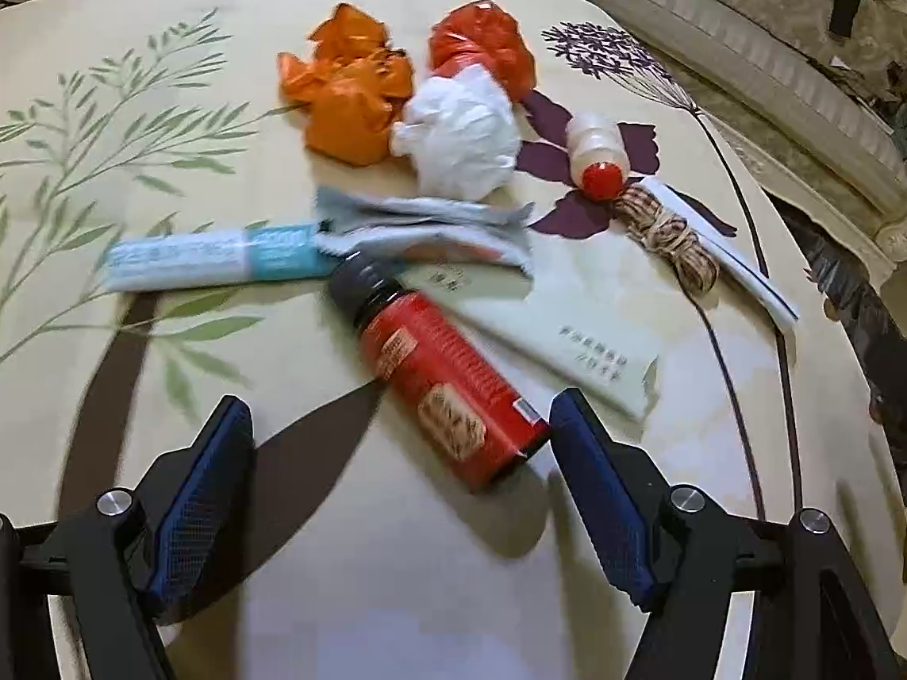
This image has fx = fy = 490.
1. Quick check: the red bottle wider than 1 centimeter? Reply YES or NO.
YES.
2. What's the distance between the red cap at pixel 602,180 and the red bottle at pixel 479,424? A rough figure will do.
Best guess: 12 centimeters.
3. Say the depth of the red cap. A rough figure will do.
About 18 centimeters.
